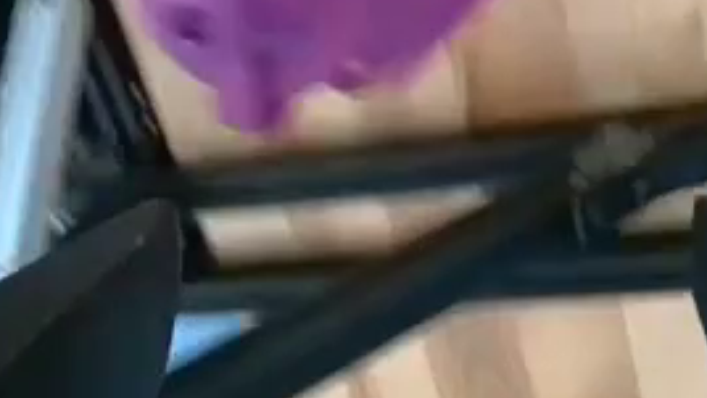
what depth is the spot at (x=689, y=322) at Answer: Approx. 35.4cm.
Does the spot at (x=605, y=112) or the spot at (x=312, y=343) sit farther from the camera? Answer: The spot at (x=605, y=112).
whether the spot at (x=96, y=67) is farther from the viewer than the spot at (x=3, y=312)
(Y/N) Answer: Y.
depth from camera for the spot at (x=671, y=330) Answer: Approx. 35.9cm.
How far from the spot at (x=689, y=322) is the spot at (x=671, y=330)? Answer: Approx. 0.9cm.
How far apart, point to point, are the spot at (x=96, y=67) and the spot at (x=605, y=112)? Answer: Approx. 21.5cm.
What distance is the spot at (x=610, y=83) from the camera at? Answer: Approx. 31.6cm.
